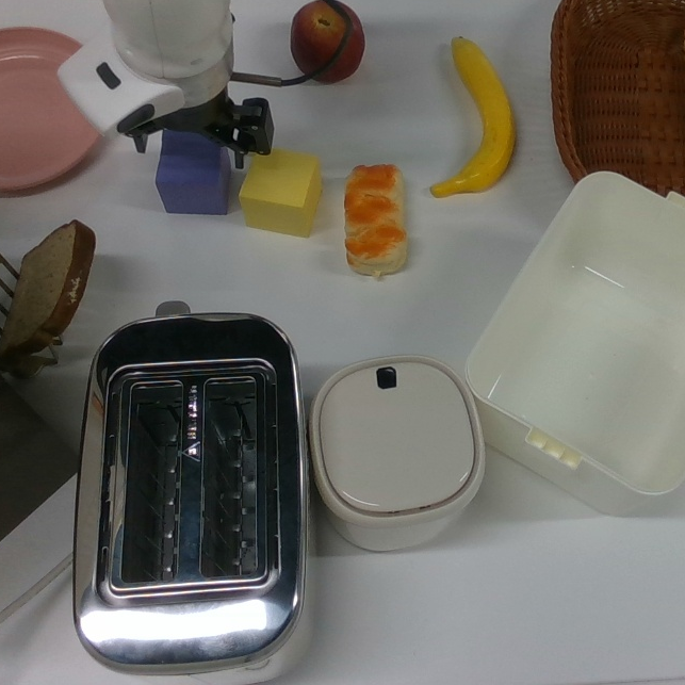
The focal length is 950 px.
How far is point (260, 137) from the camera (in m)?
0.834
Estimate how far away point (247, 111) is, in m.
0.815
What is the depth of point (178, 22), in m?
0.622
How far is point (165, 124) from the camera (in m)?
0.776
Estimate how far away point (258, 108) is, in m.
0.815
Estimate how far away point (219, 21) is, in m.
0.653
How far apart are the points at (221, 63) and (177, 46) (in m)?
0.059
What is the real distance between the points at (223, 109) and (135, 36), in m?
0.153
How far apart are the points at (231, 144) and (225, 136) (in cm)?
1.0
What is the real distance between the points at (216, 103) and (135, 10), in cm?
16.2
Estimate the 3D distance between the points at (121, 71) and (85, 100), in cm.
3.4
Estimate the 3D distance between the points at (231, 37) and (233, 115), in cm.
12.0
